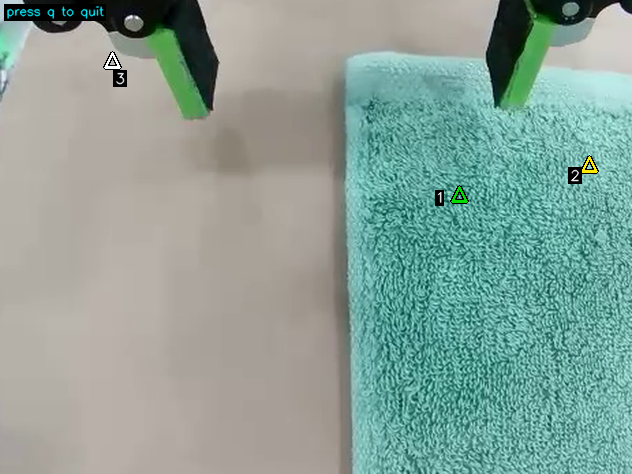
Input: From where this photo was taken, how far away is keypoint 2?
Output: around 149 mm
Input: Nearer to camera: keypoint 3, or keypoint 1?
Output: keypoint 1
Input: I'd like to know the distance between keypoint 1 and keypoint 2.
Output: around 50 mm
